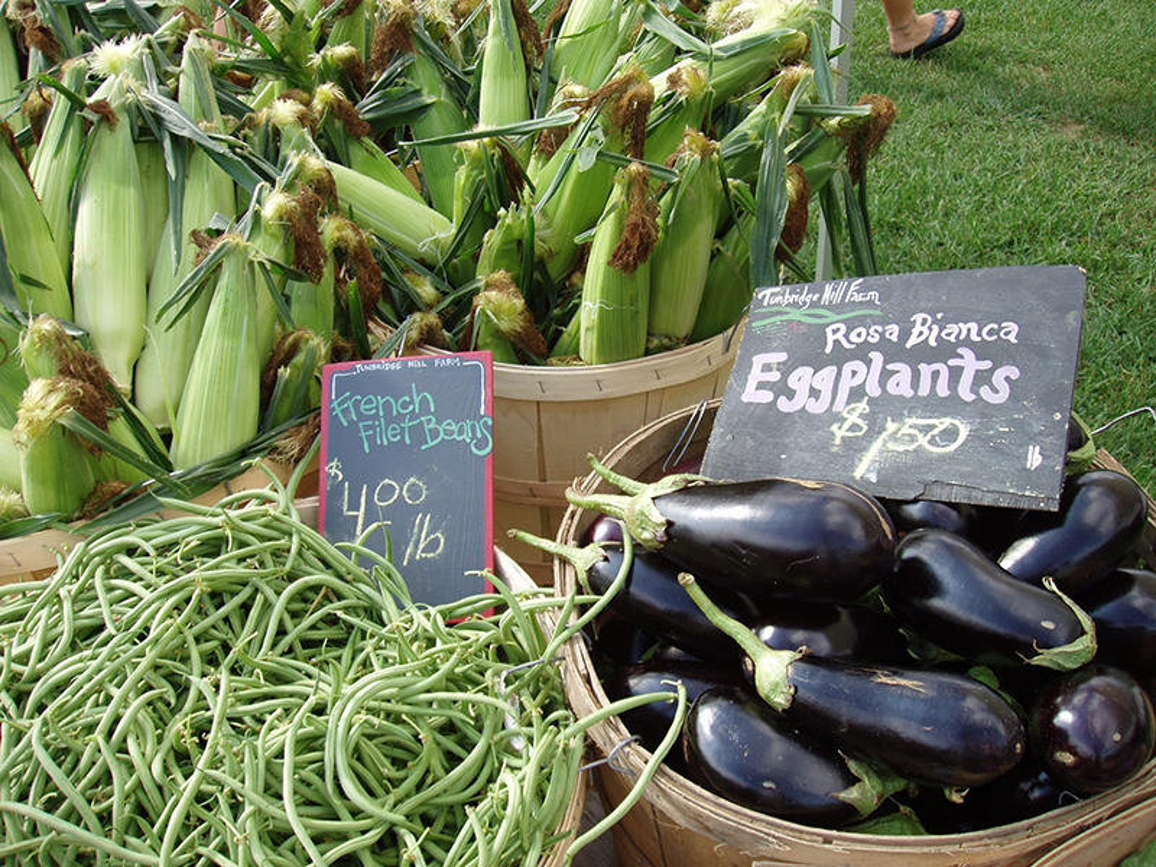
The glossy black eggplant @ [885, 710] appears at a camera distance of 544 millimetres.
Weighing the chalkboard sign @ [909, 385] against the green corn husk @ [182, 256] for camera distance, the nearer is the chalkboard sign.
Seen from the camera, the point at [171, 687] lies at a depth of 563 millimetres.
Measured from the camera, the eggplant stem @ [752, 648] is 578 millimetres away.
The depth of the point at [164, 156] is 903 millimetres.
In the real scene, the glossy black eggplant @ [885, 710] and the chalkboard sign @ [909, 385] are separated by 222 millimetres, point to point.
